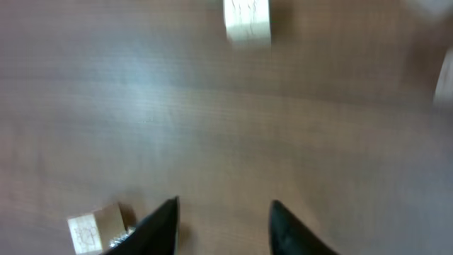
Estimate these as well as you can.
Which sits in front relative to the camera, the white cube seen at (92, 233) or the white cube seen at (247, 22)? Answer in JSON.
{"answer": "white cube seen at (247, 22)"}
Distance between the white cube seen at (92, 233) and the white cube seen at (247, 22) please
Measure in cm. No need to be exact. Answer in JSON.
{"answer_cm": 20}
